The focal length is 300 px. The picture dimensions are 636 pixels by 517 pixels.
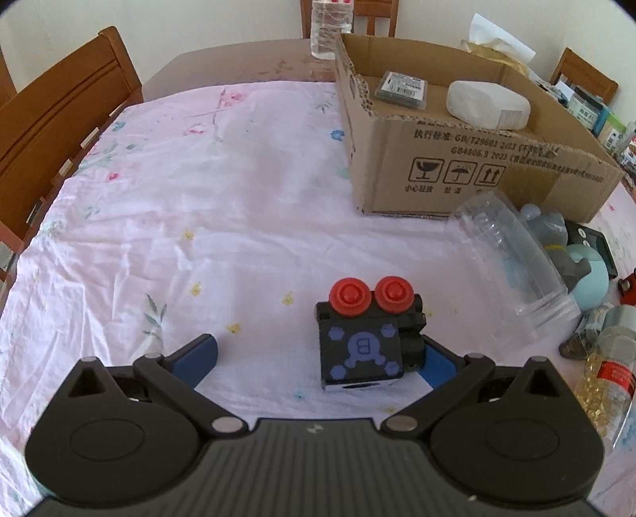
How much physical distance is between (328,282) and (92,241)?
18.4 cm

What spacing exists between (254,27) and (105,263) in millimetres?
1212

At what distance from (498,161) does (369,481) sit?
0.608 feet

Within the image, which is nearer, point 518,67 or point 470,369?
point 470,369

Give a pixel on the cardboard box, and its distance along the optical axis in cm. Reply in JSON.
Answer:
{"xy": [457, 159], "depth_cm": 15.3}

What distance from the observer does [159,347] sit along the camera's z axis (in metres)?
0.14

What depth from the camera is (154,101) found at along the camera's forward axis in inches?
12.55

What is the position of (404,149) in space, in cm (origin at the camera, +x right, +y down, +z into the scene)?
(4.9, -6.5, 15.0)

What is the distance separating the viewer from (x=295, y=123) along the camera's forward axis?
0.26 m

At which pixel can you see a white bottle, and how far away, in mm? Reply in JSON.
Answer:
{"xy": [489, 103], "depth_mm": 217}

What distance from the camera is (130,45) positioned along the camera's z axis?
843 millimetres

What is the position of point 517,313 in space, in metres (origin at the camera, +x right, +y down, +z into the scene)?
(0.131, 0.030, 0.158)

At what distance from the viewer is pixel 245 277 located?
0.17m

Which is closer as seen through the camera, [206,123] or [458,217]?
[458,217]

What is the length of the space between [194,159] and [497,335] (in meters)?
0.27

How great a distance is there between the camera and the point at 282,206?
0.20m

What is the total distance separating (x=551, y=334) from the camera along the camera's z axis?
0.15m

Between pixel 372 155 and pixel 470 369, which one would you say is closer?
pixel 470 369

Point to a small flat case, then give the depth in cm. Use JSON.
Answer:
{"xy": [402, 90], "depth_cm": 26.7}

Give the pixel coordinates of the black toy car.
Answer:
(368, 338)

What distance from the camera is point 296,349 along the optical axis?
14.8 centimetres
